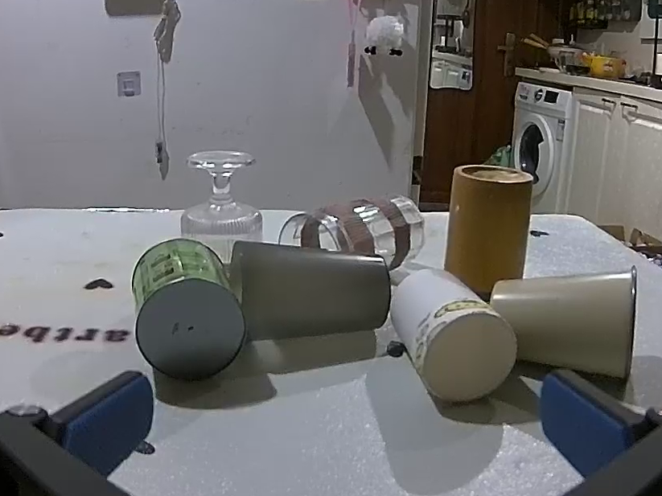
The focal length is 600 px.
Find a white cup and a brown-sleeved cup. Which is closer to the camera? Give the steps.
White cup: pixel (461, 346), depth ≈ 34.4 cm
Brown-sleeved cup: pixel (488, 230), depth ≈ 45.5 cm
Comparison: 34.4 < 45.5
Closer: white cup
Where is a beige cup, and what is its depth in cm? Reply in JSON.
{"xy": [569, 321], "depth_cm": 37.0}
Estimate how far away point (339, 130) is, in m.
1.302
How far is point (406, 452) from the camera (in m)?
0.312
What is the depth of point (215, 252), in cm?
44.7
